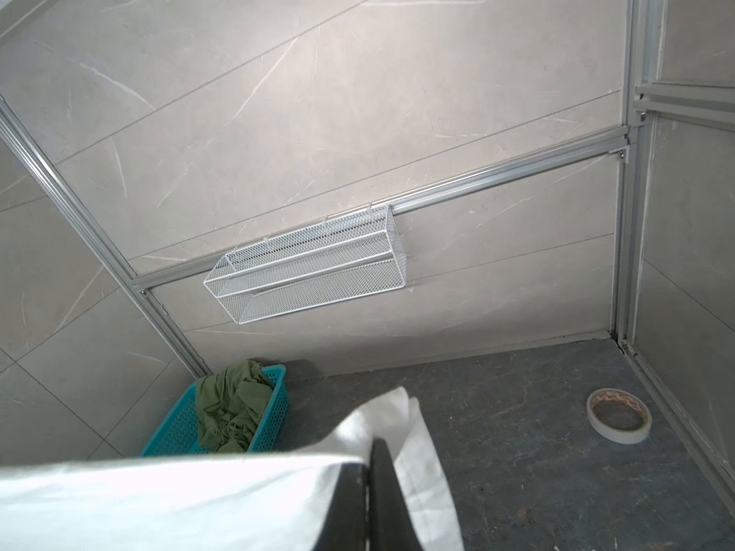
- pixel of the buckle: not in the image
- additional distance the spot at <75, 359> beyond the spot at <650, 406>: 18.3 cm
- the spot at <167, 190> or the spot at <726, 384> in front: the spot at <726, 384>
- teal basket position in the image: <272, 414>
